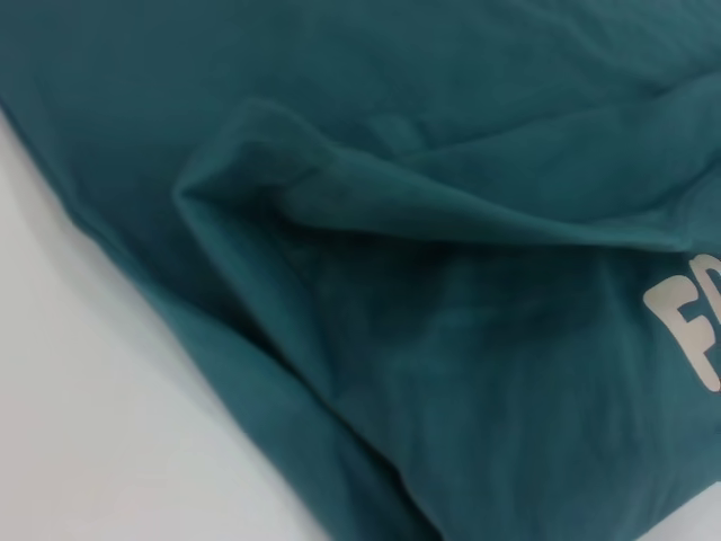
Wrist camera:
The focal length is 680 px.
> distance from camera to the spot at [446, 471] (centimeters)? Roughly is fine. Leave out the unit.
23
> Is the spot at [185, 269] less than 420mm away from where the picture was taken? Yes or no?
Yes
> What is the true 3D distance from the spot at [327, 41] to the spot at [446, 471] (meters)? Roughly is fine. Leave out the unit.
0.20
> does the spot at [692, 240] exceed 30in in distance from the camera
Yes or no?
No
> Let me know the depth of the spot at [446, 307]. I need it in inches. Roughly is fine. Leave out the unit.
10
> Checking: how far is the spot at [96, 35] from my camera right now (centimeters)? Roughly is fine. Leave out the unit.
28
